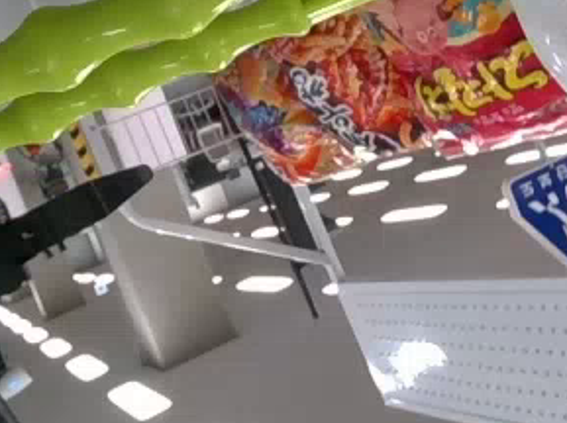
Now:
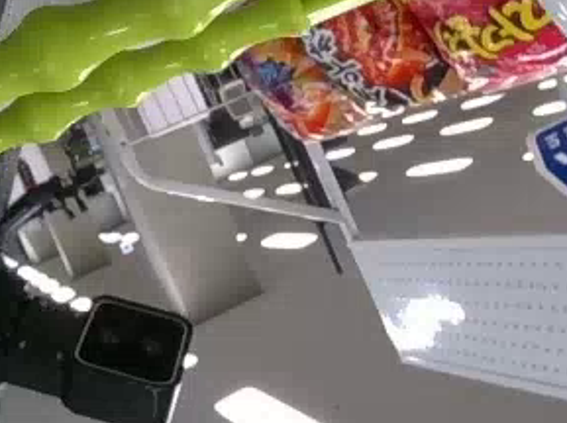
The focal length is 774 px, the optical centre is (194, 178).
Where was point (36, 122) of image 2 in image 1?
moved
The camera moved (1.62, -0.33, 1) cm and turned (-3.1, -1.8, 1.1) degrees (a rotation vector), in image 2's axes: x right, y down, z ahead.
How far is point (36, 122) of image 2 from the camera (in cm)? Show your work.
Same point in image 1: it moved, so can't triangulate
Depth by eye ≈ 13.5 cm
